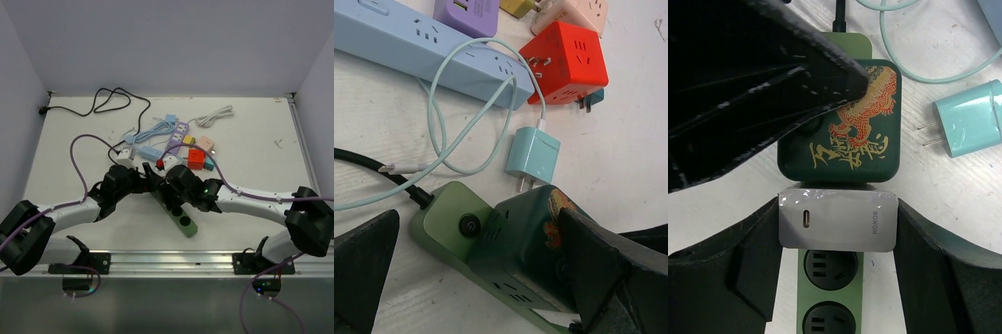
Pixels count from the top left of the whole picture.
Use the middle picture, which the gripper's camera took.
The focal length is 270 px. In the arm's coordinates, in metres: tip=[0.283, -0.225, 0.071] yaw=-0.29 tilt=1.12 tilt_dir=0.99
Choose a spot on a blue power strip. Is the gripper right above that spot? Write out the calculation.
Blue power strip: pixel (406, 38)
Spot straight below the gripper: (456, 215)
Offset right in the image ≈ -0.039 m
Offset up in the image ≈ 0.113 m
Image right, in the arm's axes = (cos(yaw), sin(yaw)) = (cos(-0.29), sin(-0.29)) = (0.958, -0.286)
Image up, in the arm's axes = (-sin(yaw), cos(yaw)) = (0.286, 0.958)
Move = offset right × image right + offset up × image up = -0.039 × (0.958, -0.286) + 0.113 × (0.286, 0.958) = (-0.005, 0.119) m
Target = tip + move = (0.283, -0.225) + (-0.005, 0.119) = (0.278, -0.106) m
Distance to move = √((-0.005)² + 0.119²) = 0.119 m
Lined up (within 0.02 m)? 0.119 ≥ 0.02, so no
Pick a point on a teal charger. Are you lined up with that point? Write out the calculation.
Teal charger: pixel (533, 156)
Spot straight below the gripper: (456, 215)
Offset right in the image ≈ 0.078 m
Offset up in the image ≈ 0.051 m
Image right, in the arm's axes = (cos(yaw), sin(yaw)) = (cos(-0.29), sin(-0.29)) = (0.958, -0.286)
Image up, in the arm's axes = (-sin(yaw), cos(yaw)) = (0.286, 0.958)
Move = offset right × image right + offset up × image up = 0.078 × (0.958, -0.286) + 0.051 × (0.286, 0.958) = (0.089, 0.027) m
Target = tip + move = (0.283, -0.225) + (0.089, 0.027) = (0.372, -0.198) m
Distance to move = √(0.089² + 0.027²) = 0.093 m
Lined up (within 0.02 m)? 0.093 ≥ 0.02, so no
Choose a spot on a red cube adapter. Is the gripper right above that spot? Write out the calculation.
Red cube adapter: pixel (566, 62)
Spot straight below the gripper: (456, 215)
Offset right in the image ≈ 0.095 m
Offset up in the image ≈ 0.133 m
Image right, in the arm's axes = (cos(yaw), sin(yaw)) = (cos(-0.29), sin(-0.29)) = (0.958, -0.286)
Image up, in the arm's axes = (-sin(yaw), cos(yaw)) = (0.286, 0.958)
Move = offset right × image right + offset up × image up = 0.095 × (0.958, -0.286) + 0.133 × (0.286, 0.958) = (0.129, 0.100) m
Target = tip + move = (0.283, -0.225) + (0.129, 0.100) = (0.412, -0.125) m
Distance to move = √(0.129² + 0.100²) = 0.163 m
Lined up (within 0.02 m)? 0.163 ≥ 0.02, so no
